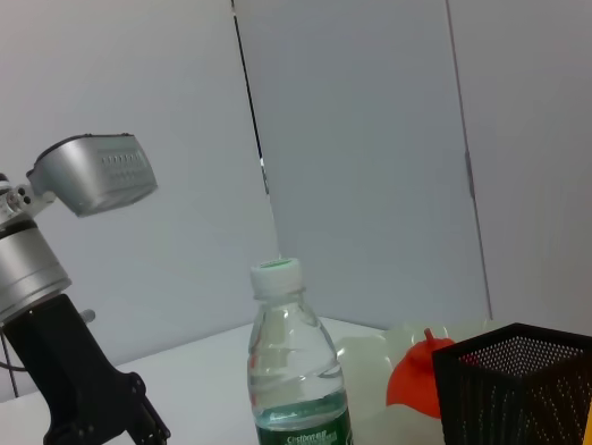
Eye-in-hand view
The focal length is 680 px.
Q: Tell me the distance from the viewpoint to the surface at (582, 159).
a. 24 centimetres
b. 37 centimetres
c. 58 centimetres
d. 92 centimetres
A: c. 58 centimetres
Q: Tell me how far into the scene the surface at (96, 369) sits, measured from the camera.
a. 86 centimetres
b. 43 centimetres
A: b. 43 centimetres
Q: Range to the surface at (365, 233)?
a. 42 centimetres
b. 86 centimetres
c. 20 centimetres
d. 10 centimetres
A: b. 86 centimetres
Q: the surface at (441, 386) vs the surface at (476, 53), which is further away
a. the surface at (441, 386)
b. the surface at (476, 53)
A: b. the surface at (476, 53)
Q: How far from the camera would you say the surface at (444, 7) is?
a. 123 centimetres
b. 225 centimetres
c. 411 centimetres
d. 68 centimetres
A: d. 68 centimetres
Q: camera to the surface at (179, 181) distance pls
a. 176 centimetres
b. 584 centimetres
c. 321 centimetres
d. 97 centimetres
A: d. 97 centimetres
